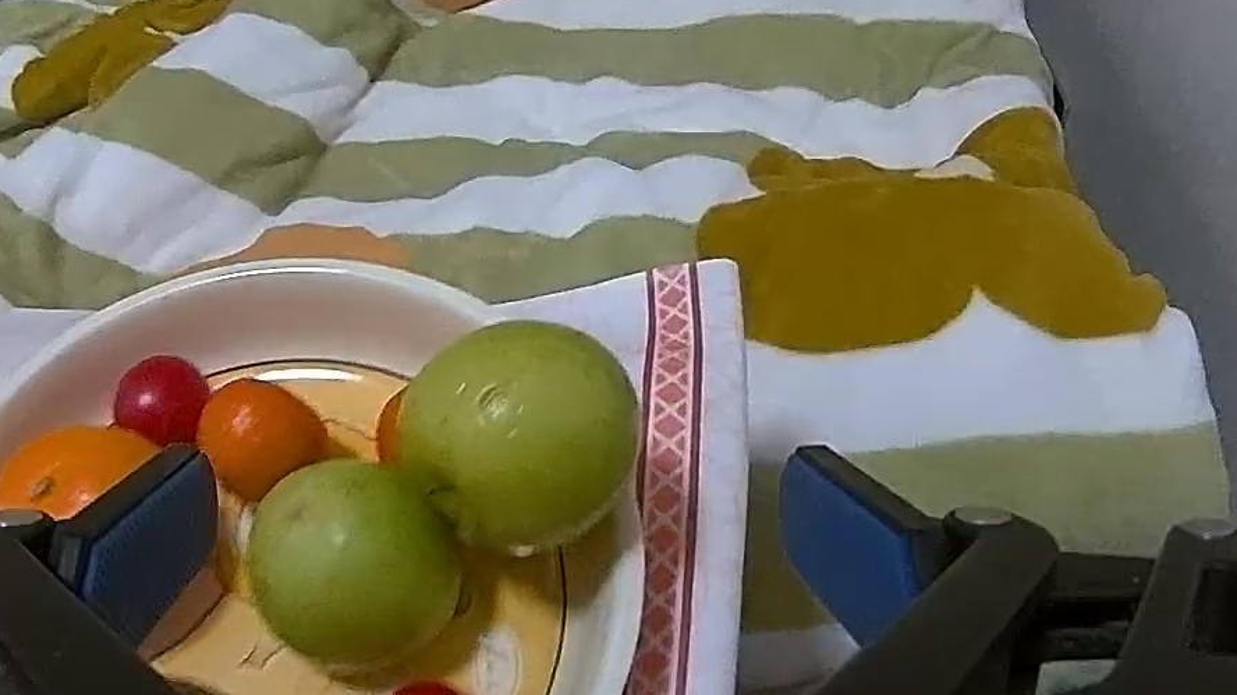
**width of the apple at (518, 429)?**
5.2 cm

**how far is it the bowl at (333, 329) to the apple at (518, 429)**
10.7 cm

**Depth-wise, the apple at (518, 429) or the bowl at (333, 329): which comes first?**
the apple

